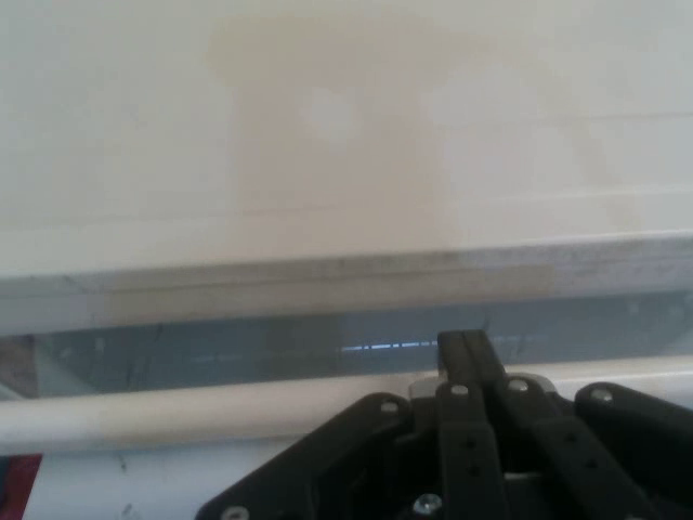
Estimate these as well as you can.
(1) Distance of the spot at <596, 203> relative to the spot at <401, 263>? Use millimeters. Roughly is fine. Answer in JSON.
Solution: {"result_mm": 79}
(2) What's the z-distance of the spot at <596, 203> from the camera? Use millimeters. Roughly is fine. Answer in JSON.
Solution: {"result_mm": 254}
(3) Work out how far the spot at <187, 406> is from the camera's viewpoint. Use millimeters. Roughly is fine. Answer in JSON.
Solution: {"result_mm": 233}
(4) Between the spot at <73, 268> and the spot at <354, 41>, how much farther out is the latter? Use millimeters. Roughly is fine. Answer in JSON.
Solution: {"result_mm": 56}
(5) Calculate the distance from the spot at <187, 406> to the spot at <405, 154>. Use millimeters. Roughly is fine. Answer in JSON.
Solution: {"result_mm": 128}
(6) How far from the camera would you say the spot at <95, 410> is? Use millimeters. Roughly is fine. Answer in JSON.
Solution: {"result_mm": 231}
